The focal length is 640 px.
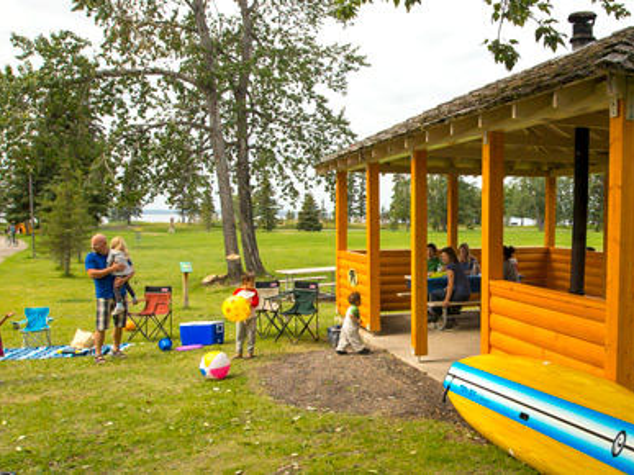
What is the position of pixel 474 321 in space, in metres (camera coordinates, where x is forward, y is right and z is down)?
(10.37, 2.63, 1.42)

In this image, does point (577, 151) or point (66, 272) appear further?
point (66, 272)

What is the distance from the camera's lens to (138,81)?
1819cm

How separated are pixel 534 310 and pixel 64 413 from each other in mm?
4391

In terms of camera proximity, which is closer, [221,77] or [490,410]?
[490,410]

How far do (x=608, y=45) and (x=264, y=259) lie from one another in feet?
88.9

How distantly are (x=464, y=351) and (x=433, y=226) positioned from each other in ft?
231

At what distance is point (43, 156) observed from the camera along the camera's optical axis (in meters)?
17.8

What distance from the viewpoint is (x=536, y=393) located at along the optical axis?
4.21 m

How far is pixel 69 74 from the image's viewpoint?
681 inches

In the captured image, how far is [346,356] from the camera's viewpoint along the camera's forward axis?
8568 mm

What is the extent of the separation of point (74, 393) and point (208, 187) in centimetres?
1274

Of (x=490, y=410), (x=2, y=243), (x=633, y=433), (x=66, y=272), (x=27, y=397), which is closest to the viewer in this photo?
(x=633, y=433)

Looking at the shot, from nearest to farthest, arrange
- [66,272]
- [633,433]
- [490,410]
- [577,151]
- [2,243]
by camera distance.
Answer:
[633,433] < [490,410] < [577,151] < [66,272] < [2,243]

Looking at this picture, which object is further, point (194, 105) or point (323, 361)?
point (194, 105)

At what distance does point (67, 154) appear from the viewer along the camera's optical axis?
18.0 metres

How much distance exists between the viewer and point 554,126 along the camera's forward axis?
675 centimetres

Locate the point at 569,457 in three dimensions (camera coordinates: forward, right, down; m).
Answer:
(3.87, 1.62, 1.44)

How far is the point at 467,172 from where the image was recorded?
1167 centimetres

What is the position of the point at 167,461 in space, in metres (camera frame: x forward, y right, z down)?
(5.11, -1.04, 1.65)

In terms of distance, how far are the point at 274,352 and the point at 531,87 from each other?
5.65m

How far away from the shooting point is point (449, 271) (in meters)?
8.94

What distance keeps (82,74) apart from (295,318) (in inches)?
379
